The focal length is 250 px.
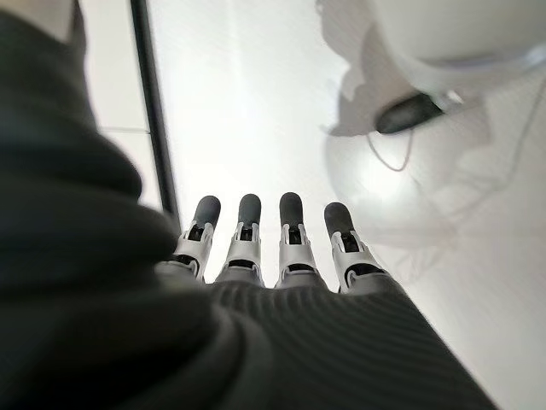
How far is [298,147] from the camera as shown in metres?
0.616

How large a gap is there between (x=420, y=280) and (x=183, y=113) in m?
0.719

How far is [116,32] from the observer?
61.6 cm

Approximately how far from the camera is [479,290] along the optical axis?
1.723 ft

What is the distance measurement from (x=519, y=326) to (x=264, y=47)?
0.814 metres

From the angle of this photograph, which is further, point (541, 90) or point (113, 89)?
point (113, 89)

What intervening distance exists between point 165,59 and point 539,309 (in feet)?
3.367

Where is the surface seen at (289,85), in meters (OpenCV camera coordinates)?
(0.090, -0.281, 0.594)

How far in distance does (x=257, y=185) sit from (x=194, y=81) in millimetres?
324

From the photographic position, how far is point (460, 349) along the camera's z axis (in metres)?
0.563

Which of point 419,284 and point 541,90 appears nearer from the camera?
point 541,90

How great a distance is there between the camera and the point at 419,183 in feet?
1.737

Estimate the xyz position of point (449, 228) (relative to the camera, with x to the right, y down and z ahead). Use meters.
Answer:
(0.408, 0.045, 0.524)

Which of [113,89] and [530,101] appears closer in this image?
[530,101]

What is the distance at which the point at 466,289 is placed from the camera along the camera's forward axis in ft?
1.755

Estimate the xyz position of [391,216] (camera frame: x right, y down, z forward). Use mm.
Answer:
(309, 21, 563)

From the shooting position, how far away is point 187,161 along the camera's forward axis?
0.735 meters

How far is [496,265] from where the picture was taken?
50.4cm

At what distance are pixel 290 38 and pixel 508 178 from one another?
517 mm

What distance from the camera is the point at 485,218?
495 millimetres

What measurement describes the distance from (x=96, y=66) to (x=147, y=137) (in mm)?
188
